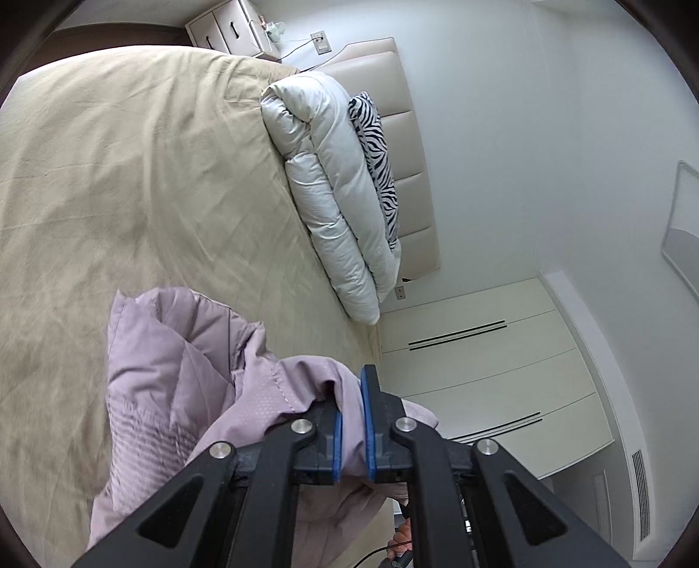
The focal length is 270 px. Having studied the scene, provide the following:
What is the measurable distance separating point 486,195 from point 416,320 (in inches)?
52.61

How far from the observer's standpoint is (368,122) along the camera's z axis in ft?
2.152

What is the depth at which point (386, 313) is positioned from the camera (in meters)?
2.729

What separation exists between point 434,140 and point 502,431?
210.2 cm

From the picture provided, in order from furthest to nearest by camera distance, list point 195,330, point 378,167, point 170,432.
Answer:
point 378,167 > point 195,330 > point 170,432

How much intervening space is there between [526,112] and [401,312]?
7.184ft

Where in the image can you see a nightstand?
[227, 27]

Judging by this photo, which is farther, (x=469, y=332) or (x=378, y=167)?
(x=469, y=332)

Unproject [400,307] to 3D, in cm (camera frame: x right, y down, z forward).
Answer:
(51.3, 5.4, 267.8)

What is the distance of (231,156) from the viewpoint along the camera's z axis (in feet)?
1.346

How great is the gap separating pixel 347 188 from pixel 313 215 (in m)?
0.134

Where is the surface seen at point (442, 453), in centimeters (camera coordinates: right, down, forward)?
(2.6, 4.1, 6.2)

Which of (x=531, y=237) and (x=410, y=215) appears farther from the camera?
(x=531, y=237)

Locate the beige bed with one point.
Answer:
(109, 175)

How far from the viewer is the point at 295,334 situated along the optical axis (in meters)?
0.575

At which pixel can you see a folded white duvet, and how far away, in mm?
(324, 187), 749 mm

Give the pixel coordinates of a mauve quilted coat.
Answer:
[165, 384]

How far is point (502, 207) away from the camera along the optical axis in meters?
1.833

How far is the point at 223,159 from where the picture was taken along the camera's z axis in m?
0.385

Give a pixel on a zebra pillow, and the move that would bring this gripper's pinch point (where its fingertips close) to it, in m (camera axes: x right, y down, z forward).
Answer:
(378, 143), offset (0.088, -0.520, 0.580)

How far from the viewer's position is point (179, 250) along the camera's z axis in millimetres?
270

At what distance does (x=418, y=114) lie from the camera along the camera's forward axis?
53.47 inches
